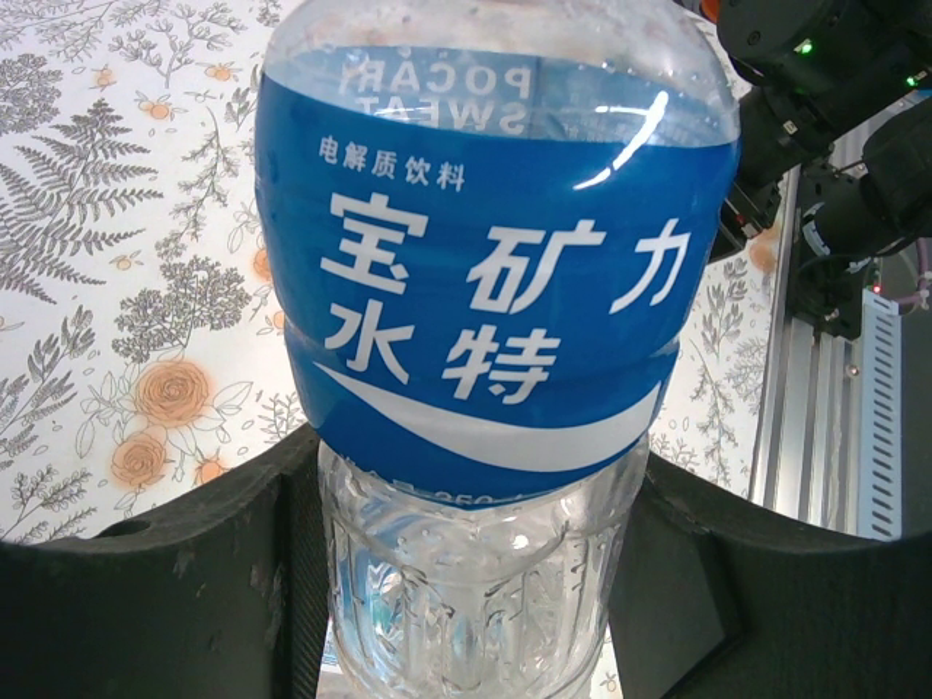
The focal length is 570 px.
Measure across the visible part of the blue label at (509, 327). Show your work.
Actual size ≈ 5.1 cm
Endpoints: (489, 78), (523, 495)
Size in the image = √((523 − 489)² + (495 − 78)²) = 418 px
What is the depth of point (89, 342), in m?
0.331
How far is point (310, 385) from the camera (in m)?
0.077
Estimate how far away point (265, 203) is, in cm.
6.7
